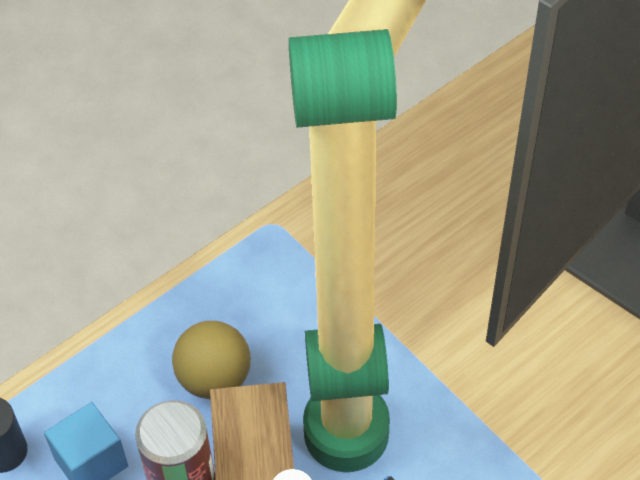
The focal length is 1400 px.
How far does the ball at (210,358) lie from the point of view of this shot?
1.149 meters
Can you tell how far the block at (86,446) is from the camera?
1.117 meters
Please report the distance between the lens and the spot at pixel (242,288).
1.263 meters
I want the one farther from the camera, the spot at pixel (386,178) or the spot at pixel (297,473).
the spot at pixel (386,178)
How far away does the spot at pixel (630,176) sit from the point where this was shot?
1.087 meters
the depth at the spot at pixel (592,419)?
1.182 meters
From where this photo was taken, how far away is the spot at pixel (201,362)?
1.150 meters
